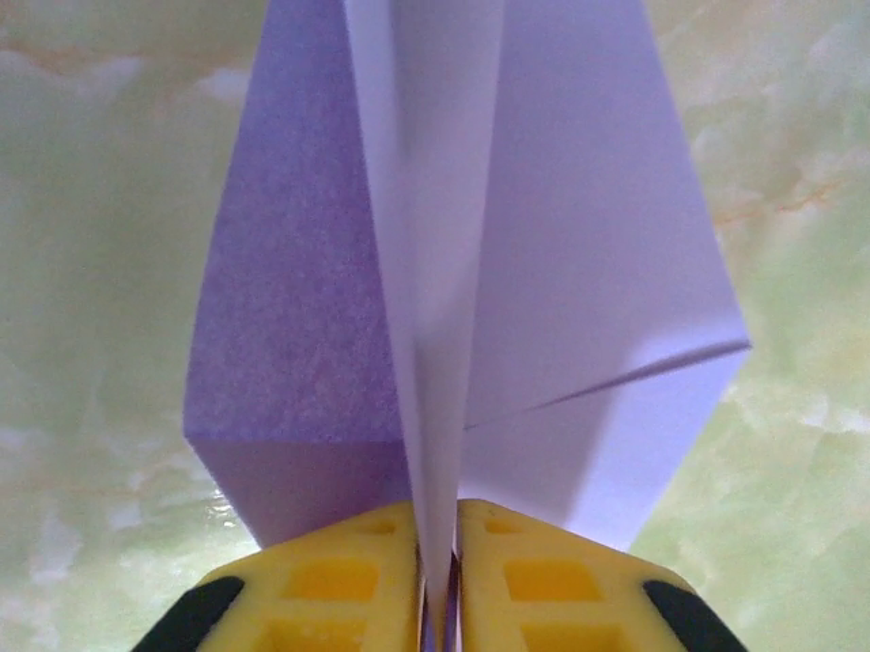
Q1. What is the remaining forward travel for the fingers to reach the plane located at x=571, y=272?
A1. 0.016 meters

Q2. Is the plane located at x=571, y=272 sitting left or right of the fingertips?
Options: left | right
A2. right

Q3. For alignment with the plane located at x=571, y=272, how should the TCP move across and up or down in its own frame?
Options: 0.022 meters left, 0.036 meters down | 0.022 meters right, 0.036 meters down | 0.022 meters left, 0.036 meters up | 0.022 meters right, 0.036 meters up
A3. 0.022 meters right, 0.036 meters up

